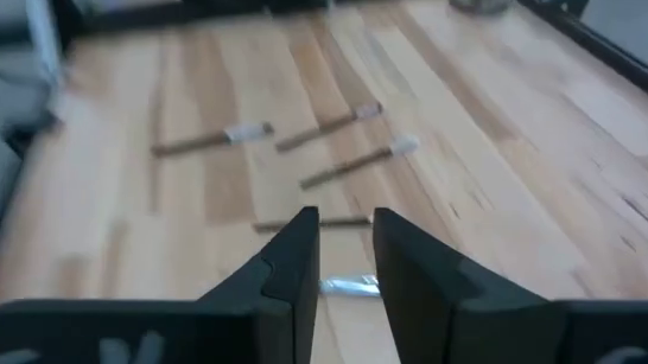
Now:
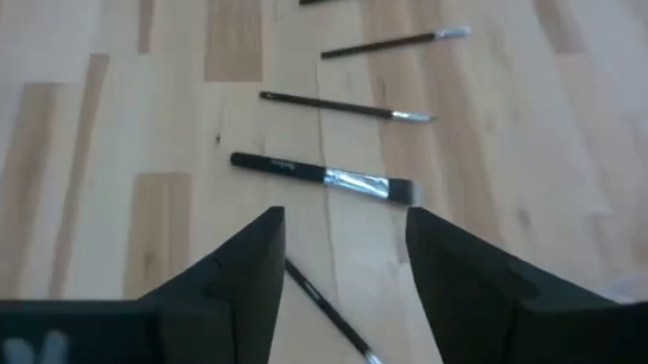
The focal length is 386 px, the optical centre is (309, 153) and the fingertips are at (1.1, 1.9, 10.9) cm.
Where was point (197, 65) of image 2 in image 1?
[200, 214]
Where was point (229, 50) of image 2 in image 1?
[225, 196]
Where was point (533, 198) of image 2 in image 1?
[512, 261]
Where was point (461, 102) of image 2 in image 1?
[426, 198]
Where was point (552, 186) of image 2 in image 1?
[525, 250]
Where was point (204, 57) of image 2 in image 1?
[205, 206]
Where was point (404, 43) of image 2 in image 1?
[368, 162]
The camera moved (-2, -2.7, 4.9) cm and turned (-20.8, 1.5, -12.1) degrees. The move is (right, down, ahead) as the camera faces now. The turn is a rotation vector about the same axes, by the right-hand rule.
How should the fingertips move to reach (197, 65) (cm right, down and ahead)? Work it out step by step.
Same point in image 1: (200, 214)
Lens distortion: small
With the camera's turn undone = (200, 214) rotated by (20.8, -1.5, 12.1) degrees = (191, 47)
Disparity in y = 47 - 65 = -18 px
Pixels from centre = 47 - 153 = -106 px
Depth = (focal length * move down - pixels from centre * move ahead) / disparity = (386 * (-2.7) - (-106) * 4.9) / (-18) = (-1042.2 - (-519.4)) / (-18) = -522.8 / (-18) = 29.0 cm
Right of the camera = (x - centre x) * depth / focal length = (197 - 309) * 29.0 / 386 = -8.4 cm
Down from the camera = (y - centre y) * depth / focal length = (65 - 153) * 29.0 / 386 = -6.6 cm
From the fingertips = (right, down, depth) - fingertips = (-8.4, -6.6, 29.0) - (1.1, 1.9, 10.9) = (-9.5, -8.5, 18.1) cm
Between the fingers? no
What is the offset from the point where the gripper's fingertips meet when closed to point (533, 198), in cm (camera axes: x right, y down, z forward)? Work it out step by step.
Same point in image 1: (512, 261)
Lens distortion: small
With the camera's turn undone = (512, 261) rotated by (20.8, -1.5, 12.1) degrees = (478, 155)
Disparity in x = 478 - 533 = -55 px
Pixels from centre = 478 - 309 = 169 px
Depth = (focal length * move right - pixels from centre * move ahead) / disparity = (386 * (-2) - 169 * 4.9) / (-55) = (-772 - 828.1) / (-55) = -1600.1 / (-55) = 29.1 cm
Right of the camera = (x - centre x) * depth / focal length = (533 - 309) * 29.1 / 386 = 16.9 cm
Down from the camera = (y - centre y) * depth / focal length = (198 - 153) * 29.1 / 386 = 3.4 cm
From the fingertips = (right, down, depth) - fingertips = (16.9, 3.4, 29.1) - (1.1, 1.9, 10.9) = (15.8, 1.5, 18.2) cm
Between the fingers? no
